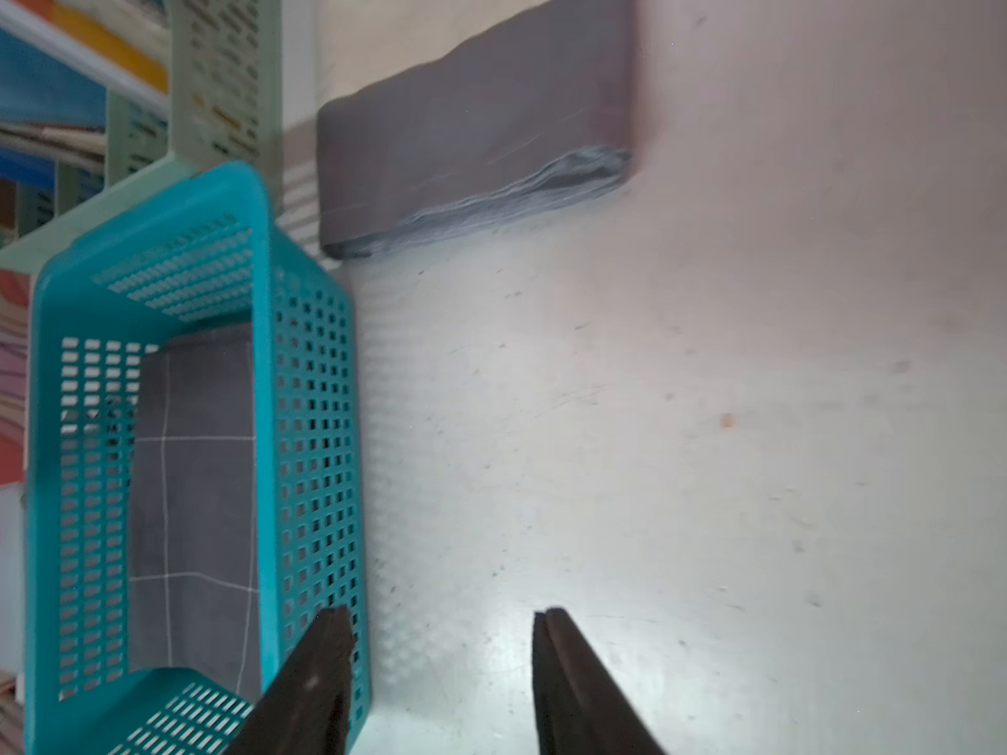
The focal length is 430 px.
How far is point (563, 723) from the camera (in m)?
0.075
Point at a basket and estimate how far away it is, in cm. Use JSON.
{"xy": [193, 262], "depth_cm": 30.7}
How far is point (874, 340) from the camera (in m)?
0.186
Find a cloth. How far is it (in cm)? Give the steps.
Position in the image: (490, 136)
Edges: (318, 168), (633, 81)
Span in the image = sqrt((633 - 318)**2 + (168 - 81)**2) = 327 px
True span ~ 20.6 cm
Depth = focal length * true span / span in the image = 430 * 20.6 / 327 = 27.1 cm
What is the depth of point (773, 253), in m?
0.204
